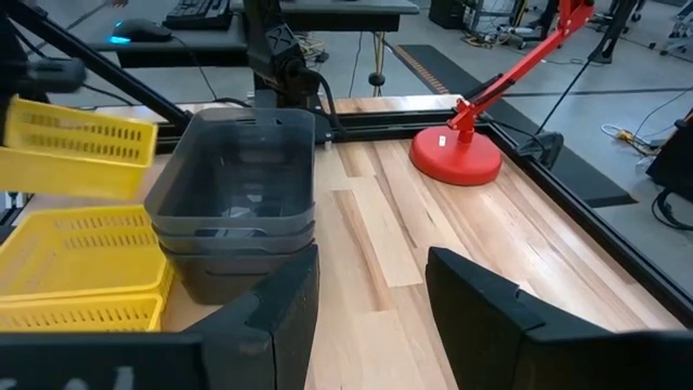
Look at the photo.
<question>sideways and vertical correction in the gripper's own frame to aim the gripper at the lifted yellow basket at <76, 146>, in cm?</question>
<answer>31.1 centimeters to the left, 2.8 centimeters down</answer>
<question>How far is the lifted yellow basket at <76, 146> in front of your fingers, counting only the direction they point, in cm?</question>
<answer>28.7 centimeters</answer>
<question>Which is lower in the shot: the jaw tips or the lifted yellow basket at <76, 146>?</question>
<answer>the jaw tips</answer>
